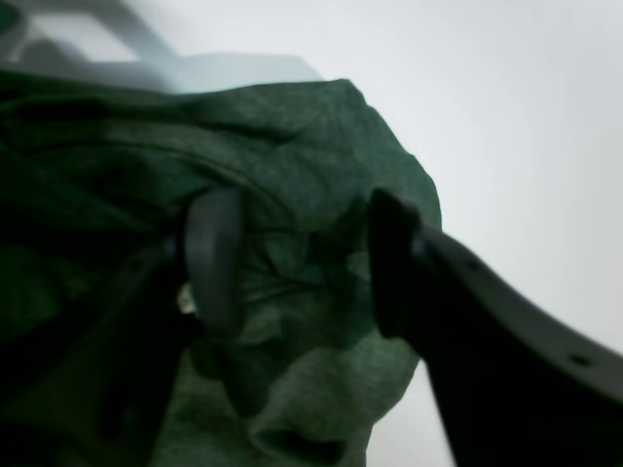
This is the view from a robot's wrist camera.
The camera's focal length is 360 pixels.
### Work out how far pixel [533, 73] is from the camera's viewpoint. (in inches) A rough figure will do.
About 6 in.

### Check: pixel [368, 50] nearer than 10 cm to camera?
No.

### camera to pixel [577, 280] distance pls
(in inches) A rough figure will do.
9 in or so.

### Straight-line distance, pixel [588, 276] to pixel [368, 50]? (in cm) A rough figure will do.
Approximately 20 cm.

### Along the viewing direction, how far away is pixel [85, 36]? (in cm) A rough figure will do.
Depth: 11 cm.

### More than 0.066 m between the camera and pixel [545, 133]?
Yes.

